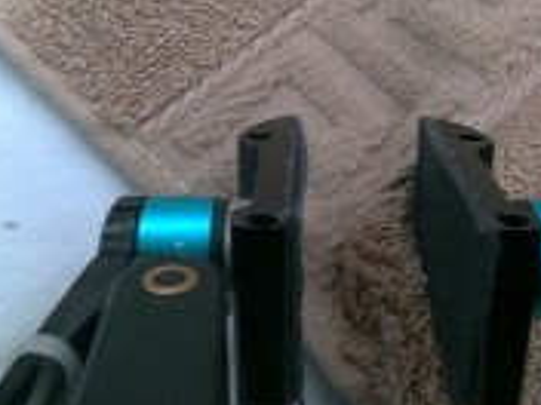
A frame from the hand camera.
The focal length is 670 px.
At what distance from the camera does point (268, 99) appear? Roughly is fine. Spell it out.
Eleven centimetres.

From the camera, how far is point (401, 108)? Roughly is fine. Spell it out.
Eleven centimetres.

the depth at point (302, 23)? Roughly is fine. Spell it out.
Twelve centimetres.

How far is it from point (275, 108) over to point (287, 69)? Roughly is fine. Spell it out.
One centimetre.

I want to know how far point (81, 90) is from the camera. Roughly is fine. Spell it out.
Eleven centimetres.

